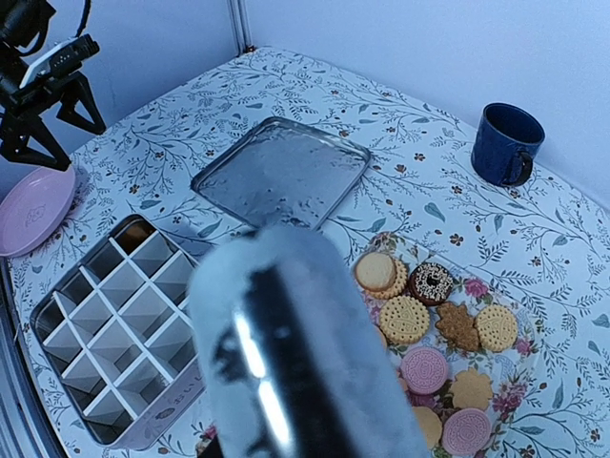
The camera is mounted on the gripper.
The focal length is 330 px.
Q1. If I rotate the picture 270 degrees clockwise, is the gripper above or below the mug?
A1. Below

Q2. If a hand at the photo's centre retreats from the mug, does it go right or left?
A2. Left

